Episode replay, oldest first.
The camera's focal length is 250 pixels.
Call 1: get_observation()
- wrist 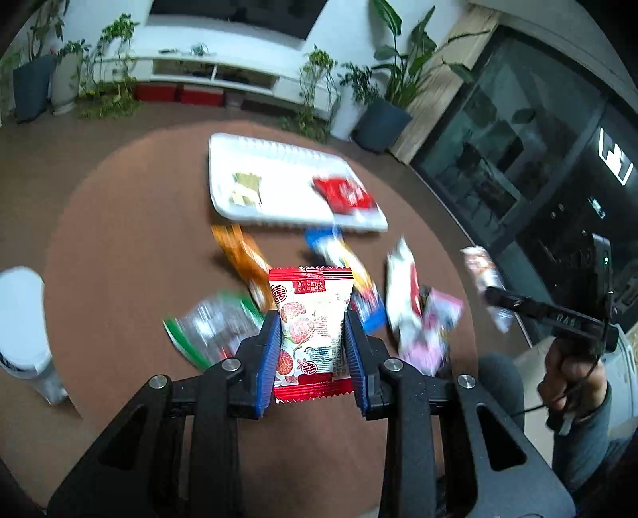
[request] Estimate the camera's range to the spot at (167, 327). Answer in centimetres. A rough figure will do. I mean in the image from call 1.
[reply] roughly 18 cm
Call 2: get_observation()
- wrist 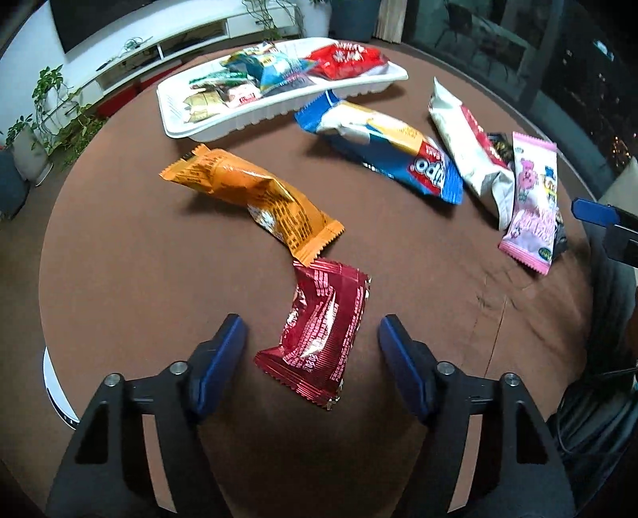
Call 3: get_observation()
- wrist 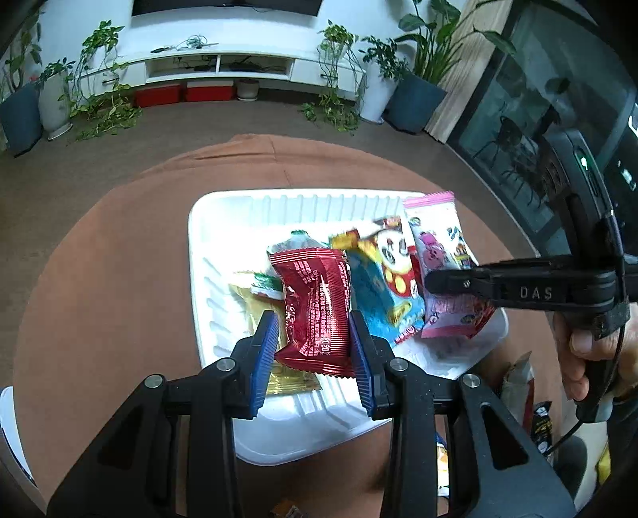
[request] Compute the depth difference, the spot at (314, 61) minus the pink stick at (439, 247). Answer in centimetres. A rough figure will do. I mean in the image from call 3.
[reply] roughly 103 cm
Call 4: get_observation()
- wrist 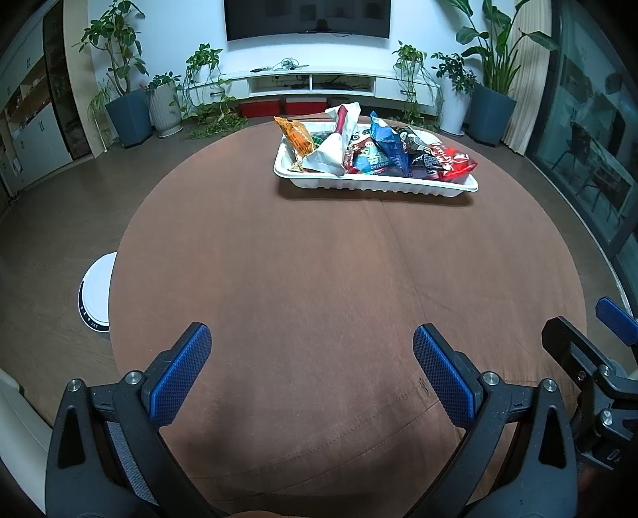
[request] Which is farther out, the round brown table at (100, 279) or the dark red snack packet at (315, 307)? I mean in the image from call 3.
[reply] the round brown table
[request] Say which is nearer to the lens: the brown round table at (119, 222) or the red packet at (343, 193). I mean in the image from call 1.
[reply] the brown round table
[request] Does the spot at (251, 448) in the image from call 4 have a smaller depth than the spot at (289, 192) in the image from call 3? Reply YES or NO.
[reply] YES
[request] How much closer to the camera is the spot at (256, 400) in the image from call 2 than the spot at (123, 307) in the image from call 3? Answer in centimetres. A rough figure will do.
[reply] 3 cm
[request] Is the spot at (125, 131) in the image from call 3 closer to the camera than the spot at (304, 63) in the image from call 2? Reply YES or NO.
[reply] NO
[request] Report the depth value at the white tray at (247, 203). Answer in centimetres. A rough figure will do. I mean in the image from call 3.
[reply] roughly 21 cm
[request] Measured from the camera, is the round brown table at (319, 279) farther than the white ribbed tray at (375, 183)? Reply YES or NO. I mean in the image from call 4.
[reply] NO
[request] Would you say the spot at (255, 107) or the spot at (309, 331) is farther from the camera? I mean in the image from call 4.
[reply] the spot at (255, 107)
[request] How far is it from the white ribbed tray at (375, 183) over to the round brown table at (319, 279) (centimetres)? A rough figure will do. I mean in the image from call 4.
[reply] roughly 16 cm
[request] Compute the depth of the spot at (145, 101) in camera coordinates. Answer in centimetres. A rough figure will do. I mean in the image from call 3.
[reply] roughly 112 cm
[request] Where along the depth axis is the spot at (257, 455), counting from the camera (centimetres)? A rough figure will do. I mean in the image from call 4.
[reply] roughly 13 cm
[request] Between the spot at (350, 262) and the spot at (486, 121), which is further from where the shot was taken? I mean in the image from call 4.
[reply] the spot at (486, 121)
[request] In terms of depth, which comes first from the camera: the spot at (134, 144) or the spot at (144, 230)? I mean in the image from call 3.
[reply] the spot at (144, 230)
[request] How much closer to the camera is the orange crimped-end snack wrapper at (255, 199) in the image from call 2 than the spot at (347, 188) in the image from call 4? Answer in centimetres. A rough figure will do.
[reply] 16 cm
